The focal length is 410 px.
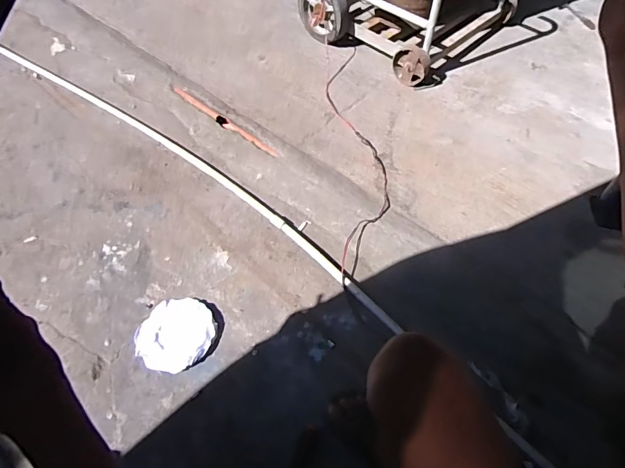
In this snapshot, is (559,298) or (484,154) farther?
(484,154)

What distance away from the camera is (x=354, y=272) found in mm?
1053

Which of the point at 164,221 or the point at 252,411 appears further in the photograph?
the point at 164,221

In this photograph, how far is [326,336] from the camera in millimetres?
945

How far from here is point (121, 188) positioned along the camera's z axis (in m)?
1.197

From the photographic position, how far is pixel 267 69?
154.9cm

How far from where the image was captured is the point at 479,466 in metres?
0.339

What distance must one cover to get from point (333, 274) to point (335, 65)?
3.021ft

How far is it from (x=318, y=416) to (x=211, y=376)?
0.241m

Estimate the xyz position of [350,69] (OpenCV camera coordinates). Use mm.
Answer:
(148, -630, 1568)

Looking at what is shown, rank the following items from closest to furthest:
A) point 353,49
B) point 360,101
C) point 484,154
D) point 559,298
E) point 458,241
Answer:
point 559,298, point 458,241, point 484,154, point 360,101, point 353,49

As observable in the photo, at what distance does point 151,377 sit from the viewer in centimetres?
87.6

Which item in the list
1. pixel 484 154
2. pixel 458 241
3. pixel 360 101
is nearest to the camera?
pixel 458 241

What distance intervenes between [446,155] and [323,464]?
938mm

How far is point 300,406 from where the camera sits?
0.844m

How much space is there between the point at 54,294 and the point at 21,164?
0.470 m

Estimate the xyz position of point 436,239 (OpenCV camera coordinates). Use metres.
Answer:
(0.339, 0.016, 1.101)

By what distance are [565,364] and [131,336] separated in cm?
95.4

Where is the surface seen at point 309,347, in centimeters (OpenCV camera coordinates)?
(-0.6, 25.4, 92.9)

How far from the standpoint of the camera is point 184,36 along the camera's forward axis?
1.630 m

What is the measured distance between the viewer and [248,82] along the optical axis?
1511 millimetres

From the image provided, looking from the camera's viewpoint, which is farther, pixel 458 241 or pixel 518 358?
pixel 458 241

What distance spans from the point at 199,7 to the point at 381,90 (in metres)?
0.852
